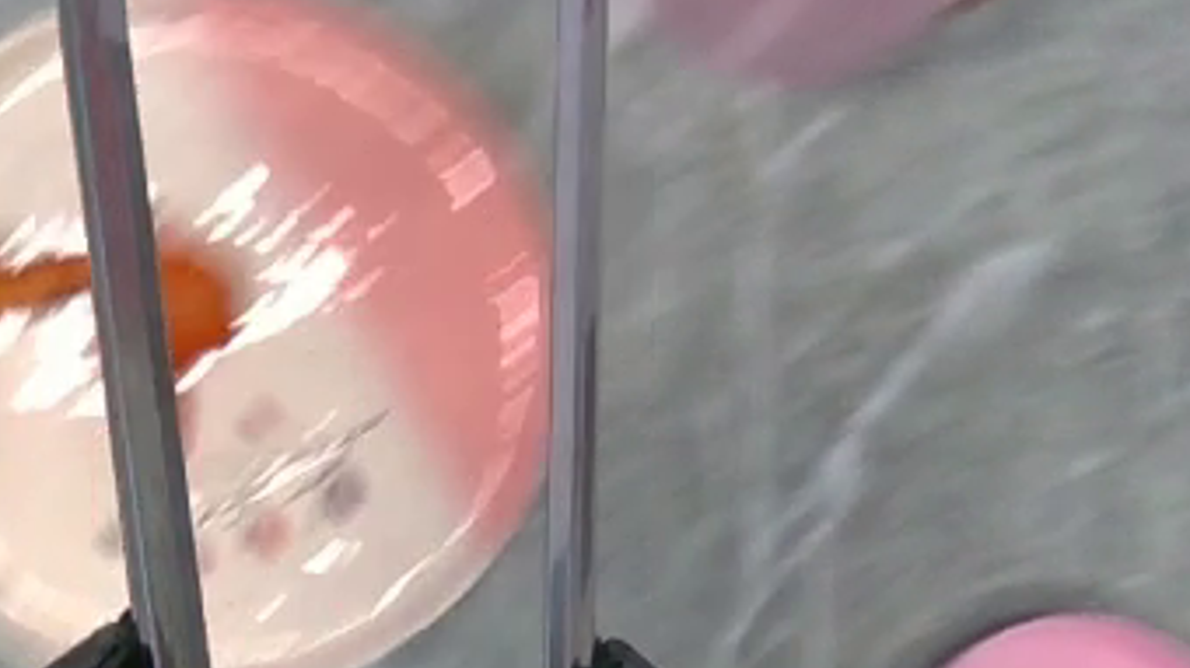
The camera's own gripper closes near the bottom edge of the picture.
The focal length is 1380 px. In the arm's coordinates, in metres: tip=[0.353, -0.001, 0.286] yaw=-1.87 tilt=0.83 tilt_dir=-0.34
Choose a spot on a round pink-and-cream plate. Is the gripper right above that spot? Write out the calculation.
Round pink-and-cream plate: at (358, 526)
Where the gripper would land: (370, 515)
Gap right in the picture ≈ -0.004 m
Gap up in the picture ≈ -0.003 m
Picture right, in the arm's axes = (cos(yaw), sin(yaw)) = (cos(-1.87), sin(-1.87)) = (-0.295, -0.956)
Picture up, in the arm's axes = (-sin(yaw), cos(yaw)) = (0.956, -0.295)
Move = gap right · picture right + gap up · picture up = -0.004 · (-0.295, -0.956) + (-0.003) · (0.956, -0.295) = (-0.002, 0.005) m
Target = tip + move = (0.353, -0.001) + (-0.002, 0.005) = (0.351, 0.004) m
Length of the move = √((-0.002)² + 0.005²) = 0.005 m
Lined up (within 0.02 m)? 0.005 < 0.02, so yes
